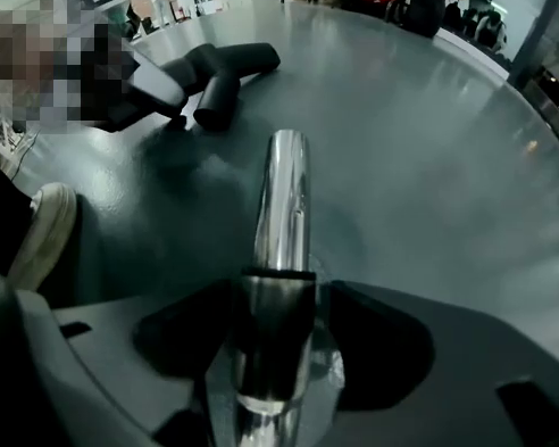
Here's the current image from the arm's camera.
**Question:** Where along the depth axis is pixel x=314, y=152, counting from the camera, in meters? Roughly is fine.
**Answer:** Roughly 0.17m from the viewpoint.

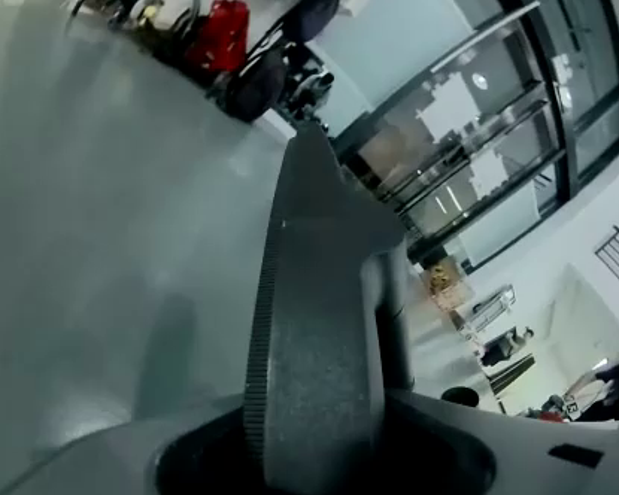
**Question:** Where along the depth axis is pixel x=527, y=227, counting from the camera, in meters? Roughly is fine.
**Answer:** Roughly 2.55m from the viewpoint.

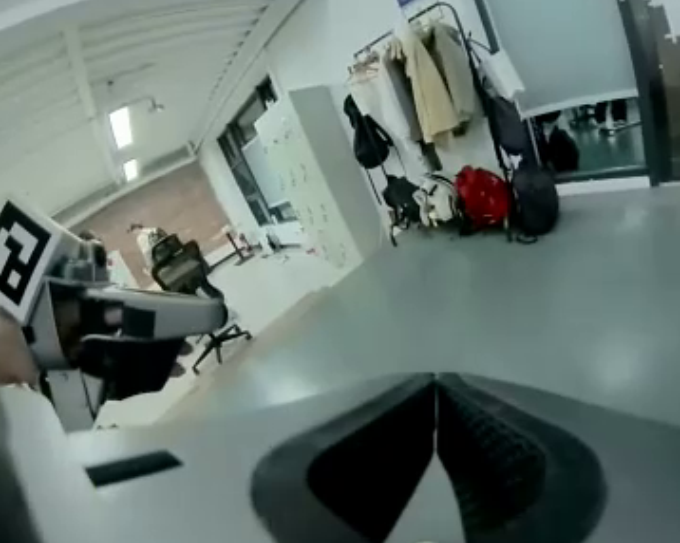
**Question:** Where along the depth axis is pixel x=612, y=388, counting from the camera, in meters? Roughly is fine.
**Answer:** Roughly 0.61m from the viewpoint.

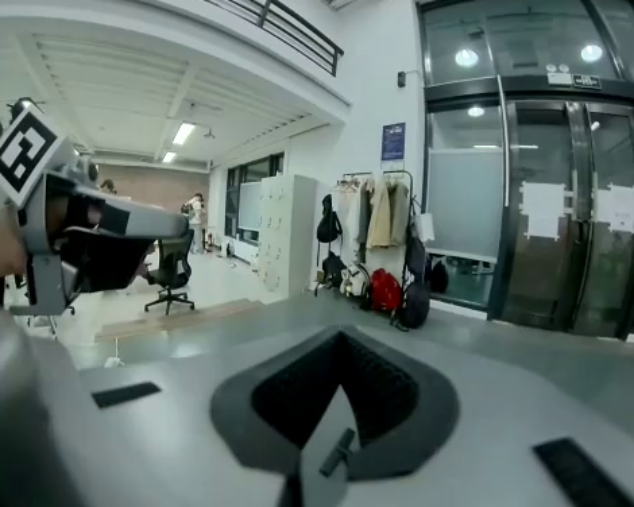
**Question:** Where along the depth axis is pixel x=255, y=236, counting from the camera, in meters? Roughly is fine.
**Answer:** Roughly 5.22m from the viewpoint.

